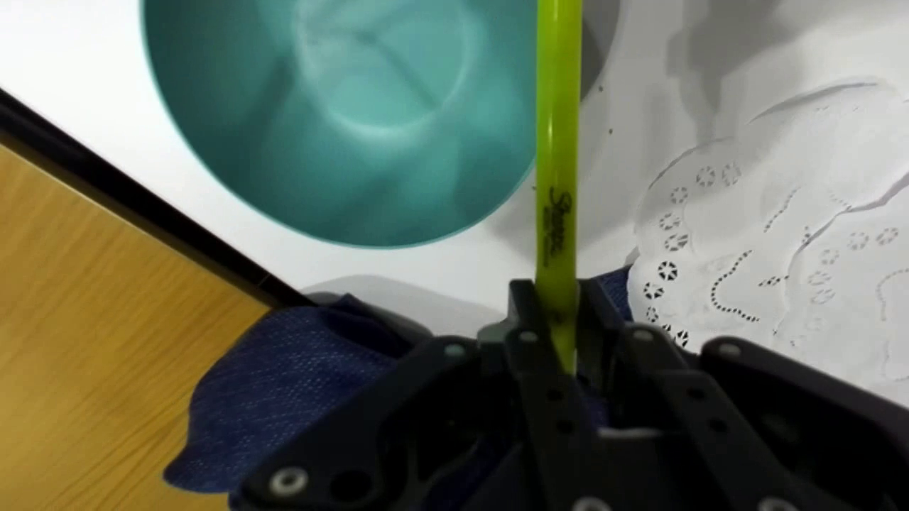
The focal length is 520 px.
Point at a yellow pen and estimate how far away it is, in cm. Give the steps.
Location: (559, 120)
Endpoints: (535, 187), (577, 187)
Span in the image = 577 - 535 = 42 px
Physical span ≈ 1.2 cm
Depth = focal length * physical span / span in the image = 520 * 1.2 / 42 = 14.9 cm
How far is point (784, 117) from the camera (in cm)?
30.2
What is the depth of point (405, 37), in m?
0.272
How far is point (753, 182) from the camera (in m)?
0.328
